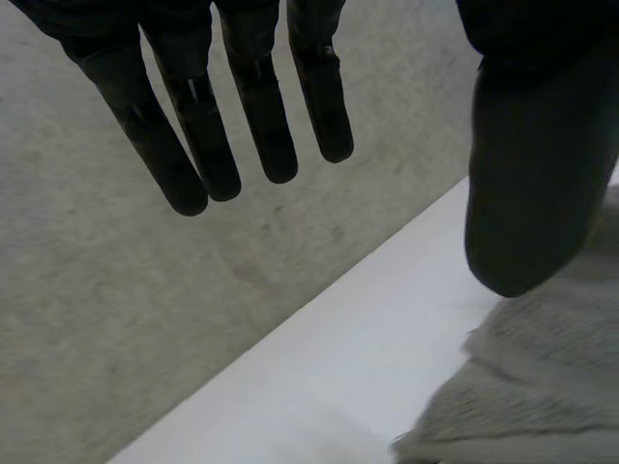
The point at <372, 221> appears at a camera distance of 29.5 inches.
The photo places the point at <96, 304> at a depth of 20.9 inches.
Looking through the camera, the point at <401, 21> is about 32.8 inches away.
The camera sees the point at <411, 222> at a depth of 30.5 inches.
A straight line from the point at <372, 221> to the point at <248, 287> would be 11.0 inches long.
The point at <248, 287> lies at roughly 24.7 inches from the camera.
